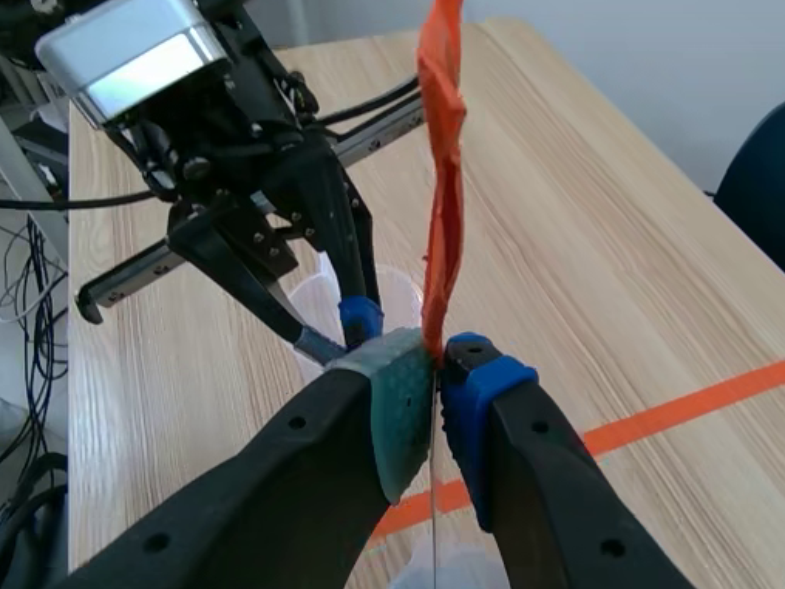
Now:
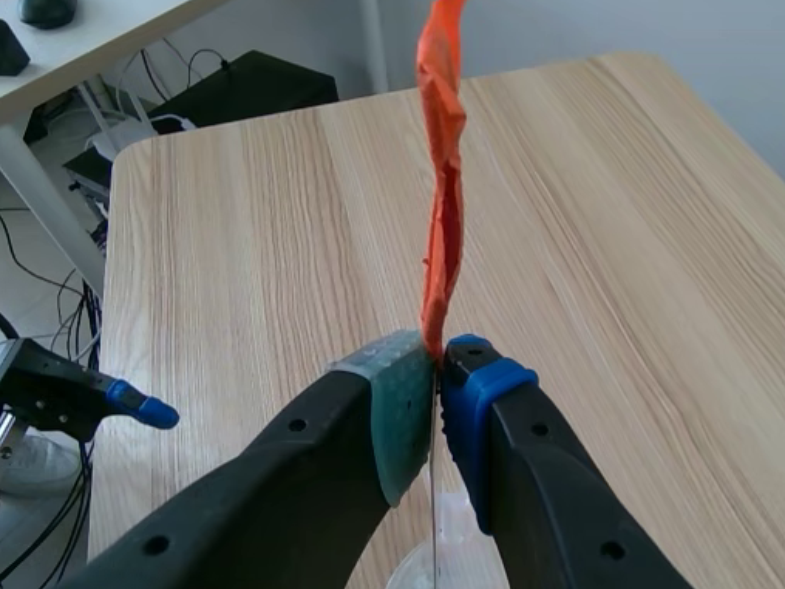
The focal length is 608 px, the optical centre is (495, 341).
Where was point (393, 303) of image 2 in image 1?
hidden
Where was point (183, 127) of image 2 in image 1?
hidden
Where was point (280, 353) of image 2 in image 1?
hidden
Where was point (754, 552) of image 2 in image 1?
[565, 326]
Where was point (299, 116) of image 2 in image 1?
hidden
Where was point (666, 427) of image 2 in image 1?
[510, 258]
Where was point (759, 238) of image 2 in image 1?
[592, 144]
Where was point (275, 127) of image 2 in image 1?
hidden
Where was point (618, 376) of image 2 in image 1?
[477, 229]
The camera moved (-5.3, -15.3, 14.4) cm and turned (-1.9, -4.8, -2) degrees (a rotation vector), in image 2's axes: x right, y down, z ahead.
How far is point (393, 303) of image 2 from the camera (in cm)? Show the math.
Match in image 1: hidden, so can't triangulate
Estimated depth ≈ 48.1 cm
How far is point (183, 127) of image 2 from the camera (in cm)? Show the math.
Match in image 1: hidden, so can't triangulate
Estimated depth ≈ 110.7 cm
